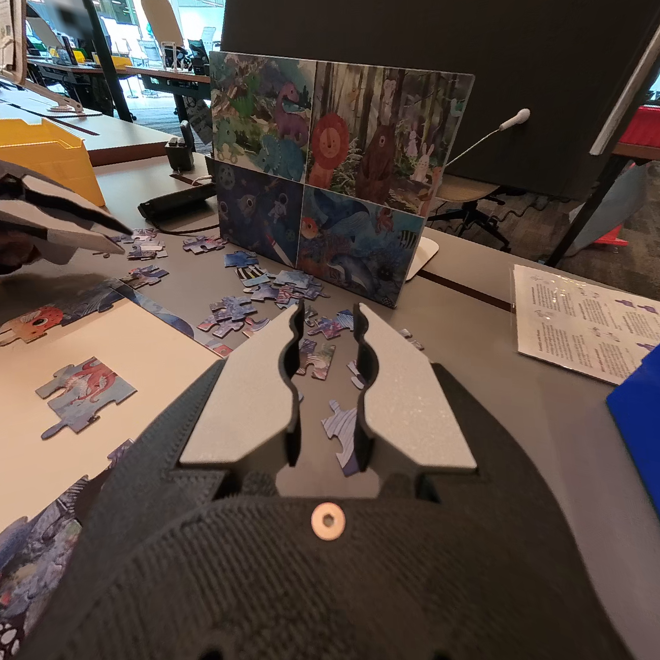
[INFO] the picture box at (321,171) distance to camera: 12.5 in
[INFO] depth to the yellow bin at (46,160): 16.4 in
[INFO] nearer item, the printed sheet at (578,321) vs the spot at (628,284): the printed sheet at (578,321)
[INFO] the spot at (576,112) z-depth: 9.2 in
